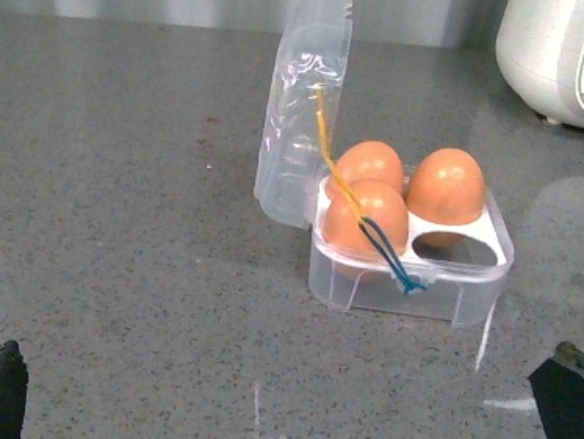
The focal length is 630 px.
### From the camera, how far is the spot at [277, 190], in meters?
0.33 meters

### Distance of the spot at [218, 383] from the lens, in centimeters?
27 centimeters

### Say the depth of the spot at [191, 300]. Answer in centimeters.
32 centimeters

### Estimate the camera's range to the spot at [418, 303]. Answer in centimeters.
32 centimeters

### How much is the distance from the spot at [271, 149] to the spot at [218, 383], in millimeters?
122 millimeters

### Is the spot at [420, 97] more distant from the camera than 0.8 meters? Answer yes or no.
No

